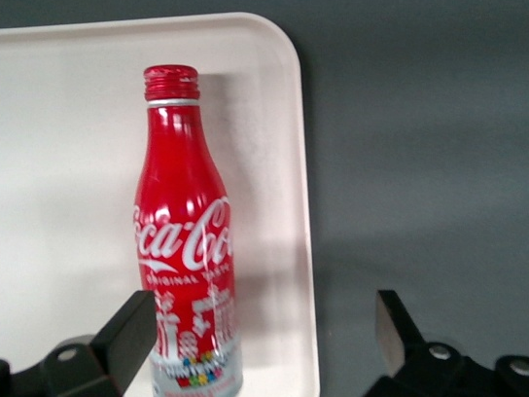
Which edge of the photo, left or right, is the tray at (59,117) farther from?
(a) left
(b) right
b
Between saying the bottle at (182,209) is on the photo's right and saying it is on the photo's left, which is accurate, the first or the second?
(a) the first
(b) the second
b
